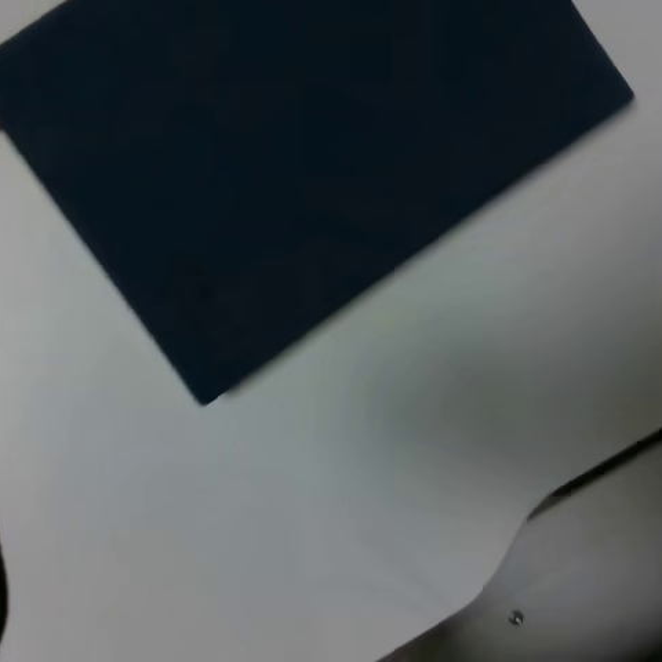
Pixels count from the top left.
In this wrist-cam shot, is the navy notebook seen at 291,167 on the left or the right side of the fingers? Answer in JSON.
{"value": "left"}
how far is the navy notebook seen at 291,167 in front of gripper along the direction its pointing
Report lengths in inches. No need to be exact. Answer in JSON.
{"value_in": 9}
